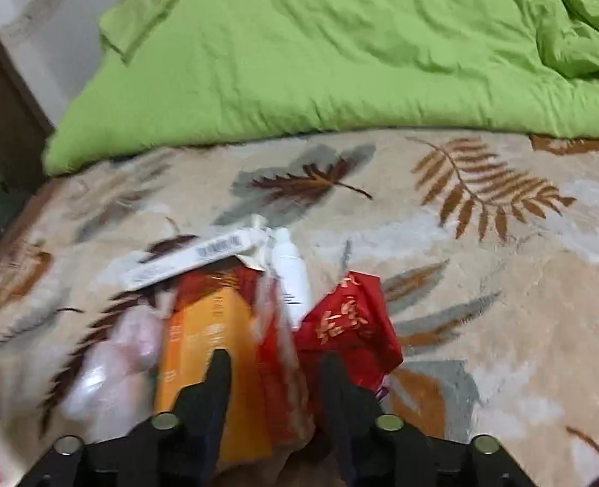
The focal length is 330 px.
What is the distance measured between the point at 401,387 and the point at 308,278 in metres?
0.089

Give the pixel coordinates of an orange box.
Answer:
(204, 359)

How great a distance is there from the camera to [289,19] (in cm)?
38.4

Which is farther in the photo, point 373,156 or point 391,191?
point 373,156

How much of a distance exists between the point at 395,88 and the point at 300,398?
338mm

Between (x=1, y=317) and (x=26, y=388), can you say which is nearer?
(x=26, y=388)

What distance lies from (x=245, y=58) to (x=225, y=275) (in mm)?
318

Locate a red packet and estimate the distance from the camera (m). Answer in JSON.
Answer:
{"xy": [352, 327], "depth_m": 0.151}

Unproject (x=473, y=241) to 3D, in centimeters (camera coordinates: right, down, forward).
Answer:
(12.5, -0.4, 21.3)

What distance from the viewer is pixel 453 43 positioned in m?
0.333

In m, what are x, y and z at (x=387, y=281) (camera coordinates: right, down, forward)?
(0.058, 0.024, 0.212)

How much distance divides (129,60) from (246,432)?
0.570 m

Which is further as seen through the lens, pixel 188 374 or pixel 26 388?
pixel 26 388

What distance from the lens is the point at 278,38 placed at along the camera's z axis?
1.268 ft

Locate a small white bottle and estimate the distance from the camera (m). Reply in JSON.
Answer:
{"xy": [292, 273], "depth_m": 0.207}

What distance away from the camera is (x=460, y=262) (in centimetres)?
20.5

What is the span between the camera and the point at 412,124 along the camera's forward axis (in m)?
0.333

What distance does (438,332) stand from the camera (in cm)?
17.6

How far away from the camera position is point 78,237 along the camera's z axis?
367mm

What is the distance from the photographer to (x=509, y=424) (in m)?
0.124
